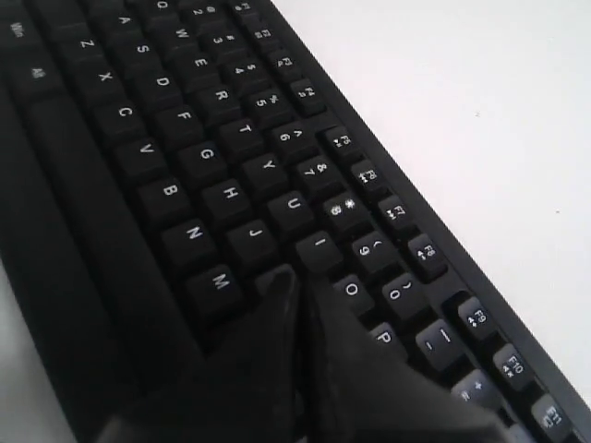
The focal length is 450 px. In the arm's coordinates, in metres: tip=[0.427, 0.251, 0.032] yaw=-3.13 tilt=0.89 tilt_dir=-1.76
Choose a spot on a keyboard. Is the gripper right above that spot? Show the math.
Keyboard: pixel (187, 161)
Going straight down, the gripper lands at: (278, 349)
Offset right in the picture ~ -0.035 m
Offset up in the picture ~ 0.065 m
Picture right, in the arm's axes = (cos(yaw), sin(yaw)) = (cos(-3.13), sin(-3.13)) = (-1.000, -0.012)
Picture up, in the arm's axes = (-sin(yaw), cos(yaw)) = (0.012, -1.000)
Move = offset right * picture right + offset up * picture up = -0.035 * (-1.000, -0.012) + 0.065 * (0.012, -1.000) = (0.036, -0.065) m
New position = tip + move = (0.427, 0.251) + (0.036, -0.065) = (0.463, 0.186) m
Length of the move = sqrt(0.036**2 + (-0.065)**2) = 0.074 m
Lined up (within 0.02 m)? 0.074 >= 0.02, so no
